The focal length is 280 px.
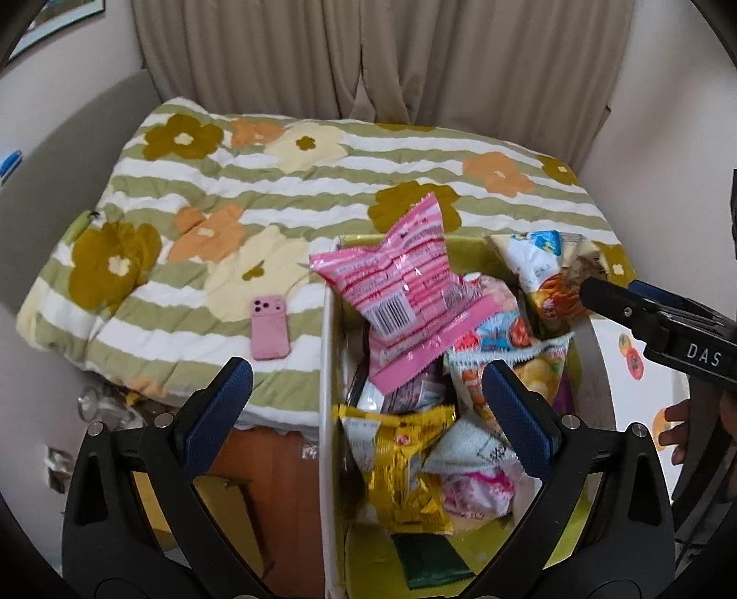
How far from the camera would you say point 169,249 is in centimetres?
59.3

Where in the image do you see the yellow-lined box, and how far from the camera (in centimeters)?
(329,414), 17.1 centimeters

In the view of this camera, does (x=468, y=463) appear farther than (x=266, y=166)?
No

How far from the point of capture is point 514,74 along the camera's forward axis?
0.863m

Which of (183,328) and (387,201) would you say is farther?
(387,201)

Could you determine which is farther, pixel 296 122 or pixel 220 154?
pixel 296 122

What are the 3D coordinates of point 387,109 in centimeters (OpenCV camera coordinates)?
(7.7, -72.1, 101.3)

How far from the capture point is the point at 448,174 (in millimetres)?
898

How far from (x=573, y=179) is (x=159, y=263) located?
160.5 centimetres

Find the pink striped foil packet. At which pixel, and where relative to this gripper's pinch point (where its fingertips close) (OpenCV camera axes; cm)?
(405, 294), offset (2.6, -2.8, 7.3)

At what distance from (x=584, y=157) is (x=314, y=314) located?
4.953 ft

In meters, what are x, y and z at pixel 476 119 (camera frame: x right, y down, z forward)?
(0.487, -0.750, 1.063)

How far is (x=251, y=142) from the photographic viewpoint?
903 millimetres

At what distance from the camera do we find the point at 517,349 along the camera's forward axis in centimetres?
20.1

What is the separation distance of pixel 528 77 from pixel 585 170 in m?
0.569

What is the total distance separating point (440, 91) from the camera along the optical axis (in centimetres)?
99.0

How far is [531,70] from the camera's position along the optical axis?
2.709 ft

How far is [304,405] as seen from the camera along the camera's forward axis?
0.447 metres

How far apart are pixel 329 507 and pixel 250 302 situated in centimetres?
47.4
